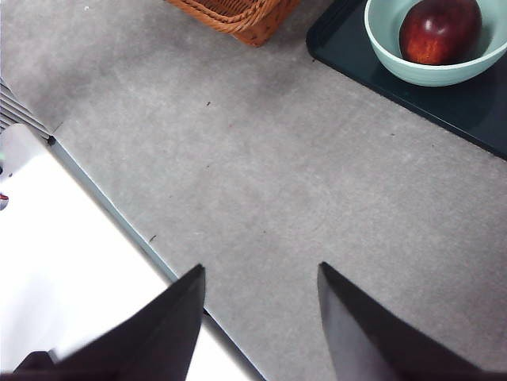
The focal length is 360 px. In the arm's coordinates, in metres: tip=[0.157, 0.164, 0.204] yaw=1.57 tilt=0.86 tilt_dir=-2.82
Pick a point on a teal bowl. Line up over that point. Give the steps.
Teal bowl: at (384, 15)
Going straight down, the gripper lands at: (339, 321)
Offset right in the image ~ 0.067 m
Offset up in the image ~ 0.253 m
Image right, in the arm's axes = (cos(yaw), sin(yaw)) = (cos(1.57), sin(1.57)) = (0.001, 1.000)
Image up, in the arm's axes = (-sin(yaw), cos(yaw)) = (-1.000, 0.001)
Move = offset right * image right + offset up * image up = 0.067 * (0.001, 1.000) + 0.253 * (-1.000, 0.001) = (-0.253, 0.067) m
Target = tip + move = (0.157, 0.164) + (-0.253, 0.067) = (-0.096, 0.231) m
Length of the move = sqrt((-0.253)**2 + 0.067**2) = 0.262 m
Lined up before the move (within 0.02 m)? 0.262 >= 0.02, so no
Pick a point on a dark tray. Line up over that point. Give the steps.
Dark tray: at (470, 107)
Going straight down, the gripper lands at: (339, 321)
Offset right in the image ~ 0.125 m
Offset up in the image ~ 0.168 m
Image right, in the arm's axes = (cos(yaw), sin(yaw)) = (cos(1.57), sin(1.57)) = (0.001, 1.000)
Image up, in the arm's axes = (-sin(yaw), cos(yaw)) = (-1.000, 0.001)
Move = offset right * image right + offset up * image up = 0.125 * (0.001, 1.000) + 0.168 * (-1.000, 0.001) = (-0.168, 0.125) m
Target = tip + move = (0.157, 0.164) + (-0.168, 0.125) = (-0.011, 0.289) m
Length of the move = sqrt((-0.168)**2 + 0.125**2) = 0.209 m
Lined up before the move (within 0.02 m)? 0.209 >= 0.02, so no
